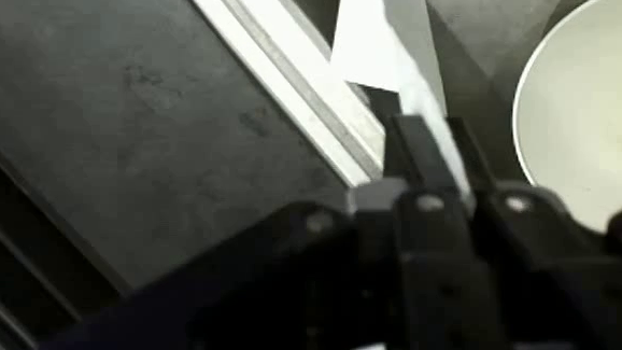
> Can you tell me whether point [551, 239] or point [108, 113] is closer to the camera?
point [551, 239]
> Can you tell me whether point [443, 212] or point [266, 27] is closer to the camera?
point [443, 212]
> Can you tell me whether point [481, 211] or point [173, 65] is closer to the camera?
point [481, 211]
> Along the viewing direction, how far away is point [122, 162]? [cm] Roughly is fine.
50
> For the log: distance between point [266, 27] and point [108, 113]? [cm] Roughly is fine.
12
